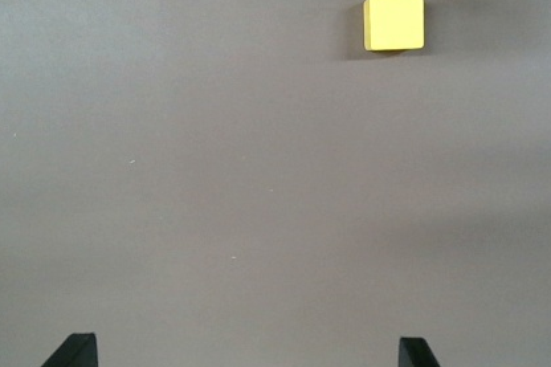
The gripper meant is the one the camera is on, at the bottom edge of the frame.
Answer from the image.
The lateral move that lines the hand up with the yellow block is 0.112 metres right.
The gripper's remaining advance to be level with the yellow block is 0.323 metres.
